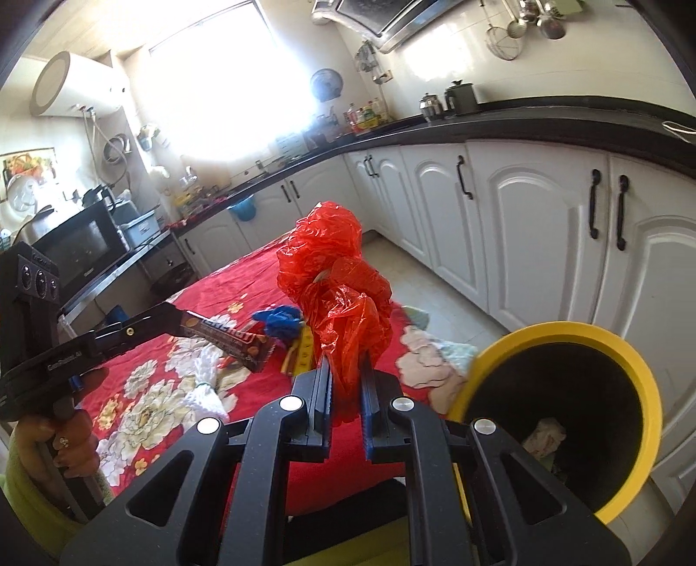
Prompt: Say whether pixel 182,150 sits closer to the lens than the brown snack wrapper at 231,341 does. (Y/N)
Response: N.

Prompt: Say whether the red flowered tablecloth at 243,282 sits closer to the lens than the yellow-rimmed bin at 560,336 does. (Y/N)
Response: N.

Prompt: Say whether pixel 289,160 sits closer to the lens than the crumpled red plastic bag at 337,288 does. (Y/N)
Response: N.

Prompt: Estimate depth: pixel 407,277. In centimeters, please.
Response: 139.2

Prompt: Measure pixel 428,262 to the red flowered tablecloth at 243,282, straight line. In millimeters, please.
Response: 889

